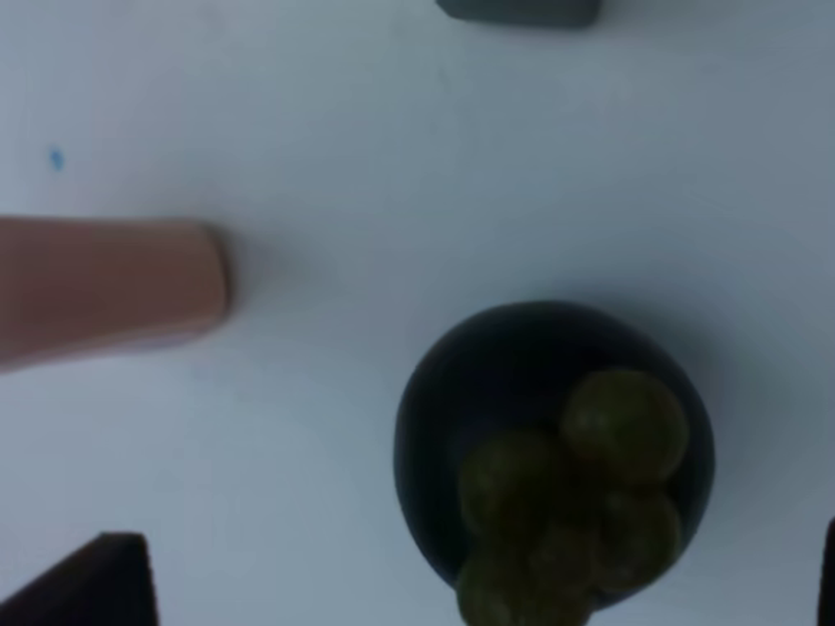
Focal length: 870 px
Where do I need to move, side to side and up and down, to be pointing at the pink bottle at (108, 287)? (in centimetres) 6.8 centimetres left, 2.0 centimetres up
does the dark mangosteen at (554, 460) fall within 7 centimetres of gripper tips yep
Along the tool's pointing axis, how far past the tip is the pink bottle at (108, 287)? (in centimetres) 6.1 centimetres
